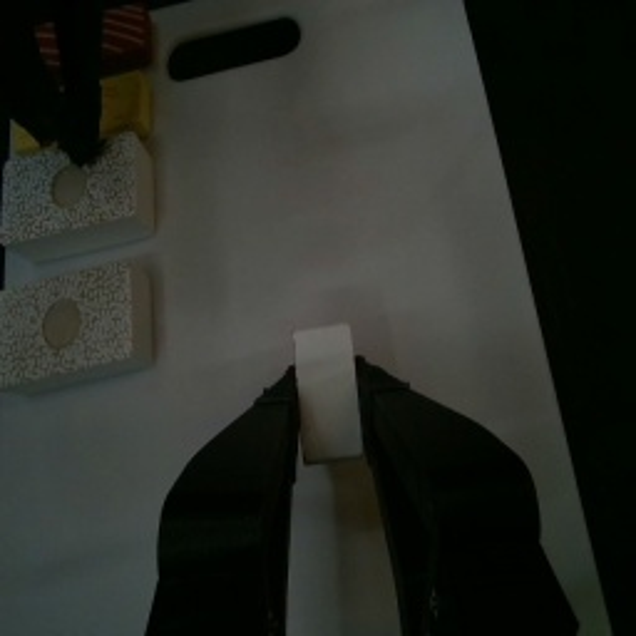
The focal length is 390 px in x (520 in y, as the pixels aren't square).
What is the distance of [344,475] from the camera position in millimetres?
143

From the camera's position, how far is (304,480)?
144 mm
